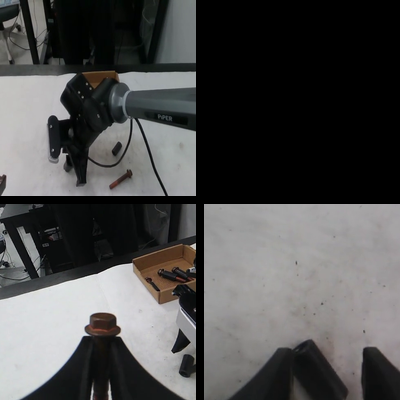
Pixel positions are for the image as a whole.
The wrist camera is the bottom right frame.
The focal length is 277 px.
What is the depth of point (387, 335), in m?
0.165
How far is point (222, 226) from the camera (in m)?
0.150
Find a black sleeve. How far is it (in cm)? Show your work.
Position in the image: (319, 376)
Edges: (303, 386), (331, 366)
Size in the image = √((331 − 303)² + (386 − 366)²) = 34 px
Actual size ≈ 1.7 cm
Depth = focal length × actual size ÷ size in the image = 277 × 1.7 ÷ 34 = 13.8 cm
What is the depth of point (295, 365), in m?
0.138
